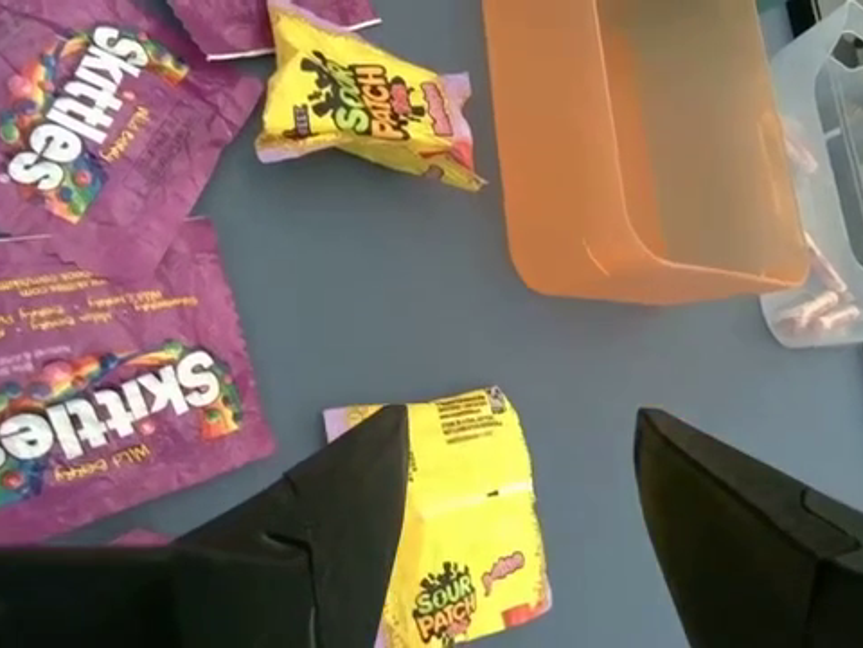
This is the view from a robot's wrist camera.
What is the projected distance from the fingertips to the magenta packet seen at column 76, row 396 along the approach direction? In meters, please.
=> 0.033 meters
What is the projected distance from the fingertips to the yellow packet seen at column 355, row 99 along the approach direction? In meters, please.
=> 0.103 meters
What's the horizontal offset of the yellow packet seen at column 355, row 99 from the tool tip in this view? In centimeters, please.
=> left 4.8 centimeters
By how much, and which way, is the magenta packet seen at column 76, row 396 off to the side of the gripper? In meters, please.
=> left 0.110 meters
